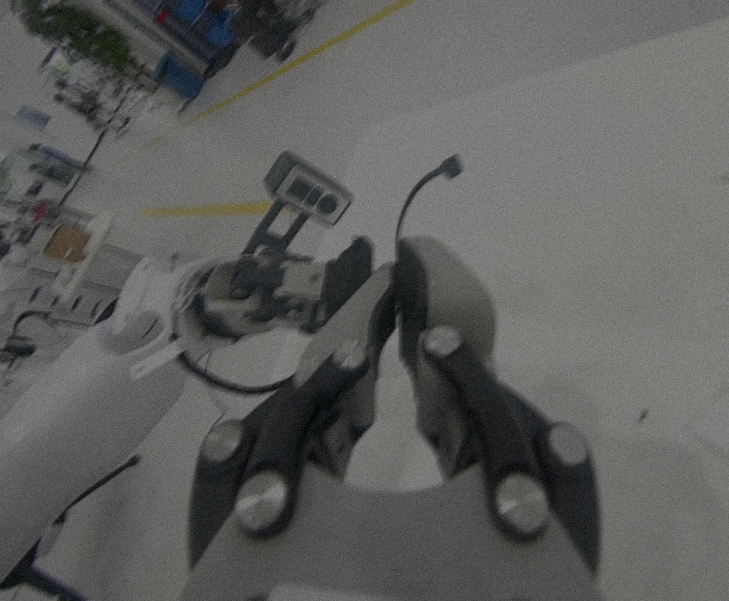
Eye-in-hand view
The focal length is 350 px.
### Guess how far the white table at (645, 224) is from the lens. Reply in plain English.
0.9 ft, roughly.

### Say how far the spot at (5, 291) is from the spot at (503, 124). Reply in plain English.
Approximately 9.3 ft.

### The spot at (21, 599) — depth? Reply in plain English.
Close to 9.7 ft.

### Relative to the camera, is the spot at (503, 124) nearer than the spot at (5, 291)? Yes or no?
yes

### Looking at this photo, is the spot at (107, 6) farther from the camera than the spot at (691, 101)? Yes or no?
yes

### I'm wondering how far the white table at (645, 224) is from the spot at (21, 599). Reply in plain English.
Just about 14.2 ft.

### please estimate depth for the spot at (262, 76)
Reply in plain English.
11.3 ft.

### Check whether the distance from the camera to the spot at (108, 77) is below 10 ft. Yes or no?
no

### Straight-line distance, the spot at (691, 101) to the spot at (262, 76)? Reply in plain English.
Roughly 13.4 ft in a straight line.

